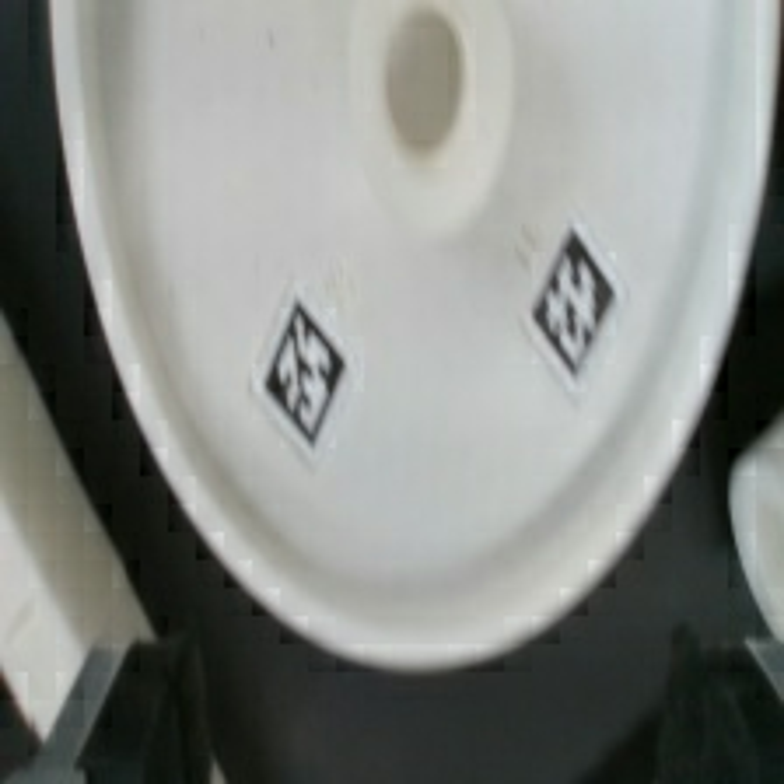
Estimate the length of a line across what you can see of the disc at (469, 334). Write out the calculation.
Actual size ~ 18.7 cm
Edges: (110, 334), (726, 334)
Size in pixels = 726 - 110 = 616 px
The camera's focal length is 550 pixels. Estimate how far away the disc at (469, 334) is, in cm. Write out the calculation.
Depth = focal length * actual size / size in pixels = 550 * 18.7 / 616 = 16.7 cm
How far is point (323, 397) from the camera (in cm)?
18.1
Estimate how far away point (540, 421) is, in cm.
18.6
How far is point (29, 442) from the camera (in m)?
0.169
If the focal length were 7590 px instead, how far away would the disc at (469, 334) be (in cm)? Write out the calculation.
Depth = focal length * actual size / size in pixels = 7590 * 18.7 / 616 = 230.4 cm
